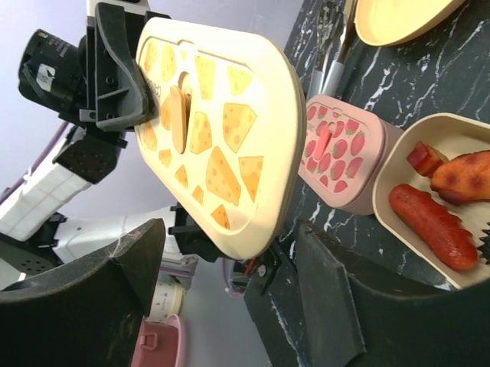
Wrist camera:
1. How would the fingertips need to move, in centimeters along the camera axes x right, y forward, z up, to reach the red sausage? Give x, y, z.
(14.8, 11.3, -0.3)
